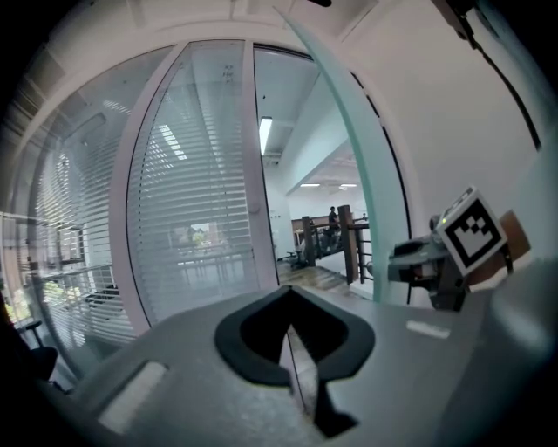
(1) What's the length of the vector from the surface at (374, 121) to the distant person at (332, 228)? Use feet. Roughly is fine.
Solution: 10 feet
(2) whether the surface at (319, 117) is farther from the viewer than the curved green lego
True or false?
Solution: This image doesn't seem to have a curved green lego in it.
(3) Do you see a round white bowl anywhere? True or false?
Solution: False
